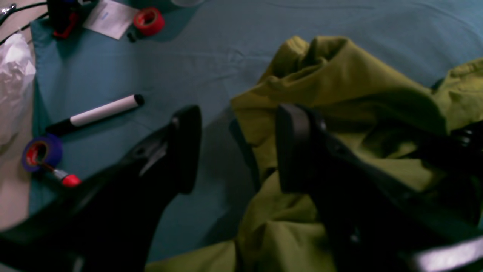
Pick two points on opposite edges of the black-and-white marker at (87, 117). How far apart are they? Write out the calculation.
Real span ≈ 14.2 cm
Edge pixels: (48, 133), (142, 96)
Apparent span = √((142 - 48)² + (133 - 96)²) = 101 px
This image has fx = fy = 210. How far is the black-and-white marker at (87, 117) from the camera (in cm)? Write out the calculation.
Depth = focal length × real span / apparent span = 210 × 14.2 / 101 = 29.5 cm
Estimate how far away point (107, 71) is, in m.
0.321
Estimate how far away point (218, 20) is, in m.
0.335
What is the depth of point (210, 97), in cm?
28.9
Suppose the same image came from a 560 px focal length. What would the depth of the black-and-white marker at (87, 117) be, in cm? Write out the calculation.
Depth = focal length × real span / apparent span = 560 × 14.2 / 101 = 78.7 cm
